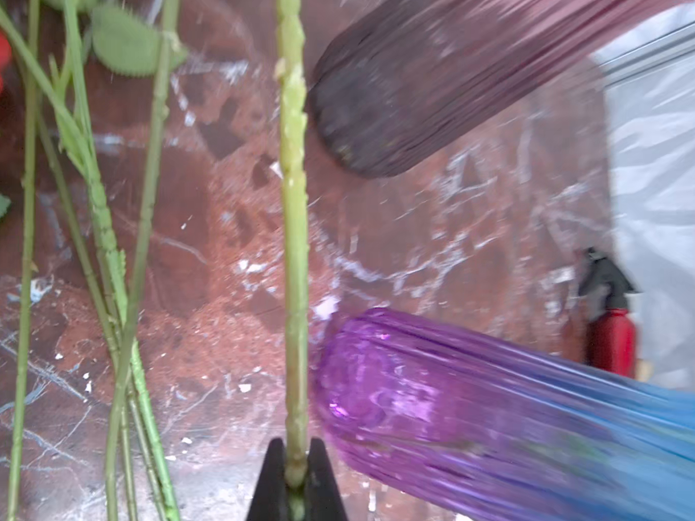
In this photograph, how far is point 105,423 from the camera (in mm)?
161

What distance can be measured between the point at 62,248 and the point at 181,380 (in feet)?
0.297

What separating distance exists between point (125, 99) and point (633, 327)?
617 millimetres

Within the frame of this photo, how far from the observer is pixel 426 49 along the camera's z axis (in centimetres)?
18.7

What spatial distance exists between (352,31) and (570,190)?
425mm

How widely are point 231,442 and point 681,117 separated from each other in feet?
2.547

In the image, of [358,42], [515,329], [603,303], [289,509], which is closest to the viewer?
[289,509]

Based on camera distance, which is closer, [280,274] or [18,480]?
[18,480]

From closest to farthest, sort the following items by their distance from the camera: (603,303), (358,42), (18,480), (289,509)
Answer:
(289,509) → (18,480) → (358,42) → (603,303)

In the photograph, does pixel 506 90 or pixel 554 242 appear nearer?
pixel 506 90

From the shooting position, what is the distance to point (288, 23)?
0.062m

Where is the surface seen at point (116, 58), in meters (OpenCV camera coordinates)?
(-0.125, -0.102, 0.169)

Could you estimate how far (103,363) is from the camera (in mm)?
162

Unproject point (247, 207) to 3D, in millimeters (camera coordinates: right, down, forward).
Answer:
(-67, -33, 219)

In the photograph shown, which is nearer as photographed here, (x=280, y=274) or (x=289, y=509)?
(x=289, y=509)

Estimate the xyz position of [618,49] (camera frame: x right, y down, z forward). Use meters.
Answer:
(0.429, -0.319, 0.626)

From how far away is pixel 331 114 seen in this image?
0.238m

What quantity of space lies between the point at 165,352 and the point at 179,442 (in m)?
0.049

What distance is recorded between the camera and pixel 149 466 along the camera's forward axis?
17.1 cm

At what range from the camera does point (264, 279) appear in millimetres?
223

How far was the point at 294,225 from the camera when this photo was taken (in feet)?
0.210

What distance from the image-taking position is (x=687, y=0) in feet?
0.477

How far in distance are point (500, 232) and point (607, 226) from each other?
0.961ft
